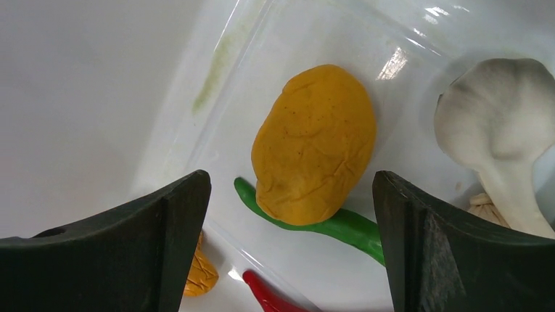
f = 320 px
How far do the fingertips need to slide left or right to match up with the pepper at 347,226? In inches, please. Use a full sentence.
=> To line the gripper up with the pepper at 347,226, it needs to move 1.2 inches to the right.
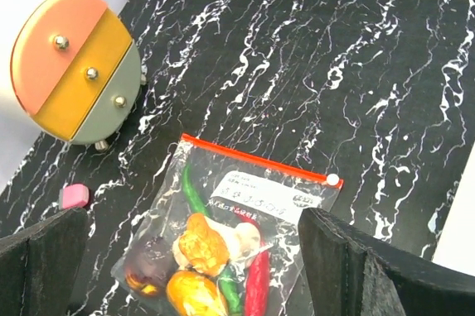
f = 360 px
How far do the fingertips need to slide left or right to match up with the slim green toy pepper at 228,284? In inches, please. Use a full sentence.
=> To line the gripper up with the slim green toy pepper at 228,284, it needs to move 1.2 inches to the right.
